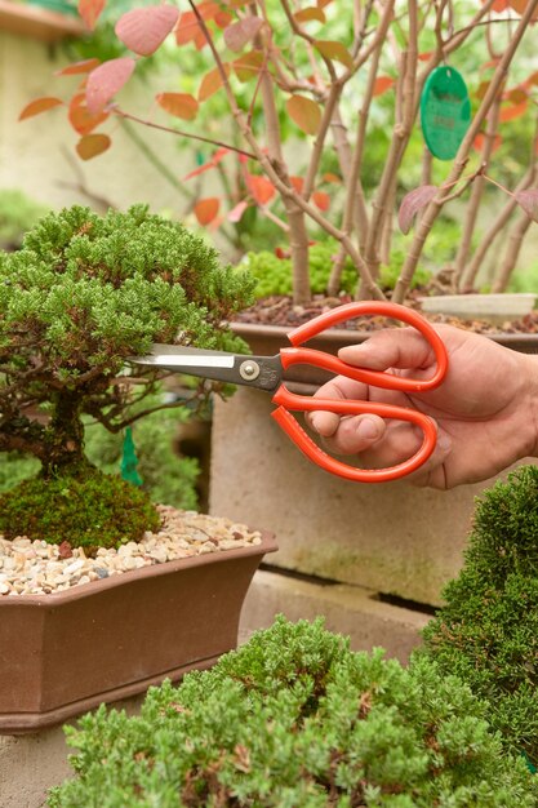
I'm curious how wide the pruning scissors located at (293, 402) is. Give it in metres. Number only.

0.087

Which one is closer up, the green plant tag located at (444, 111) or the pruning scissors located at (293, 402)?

pruning scissors

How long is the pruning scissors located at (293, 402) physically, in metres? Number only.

0.179

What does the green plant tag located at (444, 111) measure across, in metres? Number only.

0.036

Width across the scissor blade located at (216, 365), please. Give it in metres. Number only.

0.016

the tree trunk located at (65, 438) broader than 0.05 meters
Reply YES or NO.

NO.

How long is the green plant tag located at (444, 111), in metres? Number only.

0.069

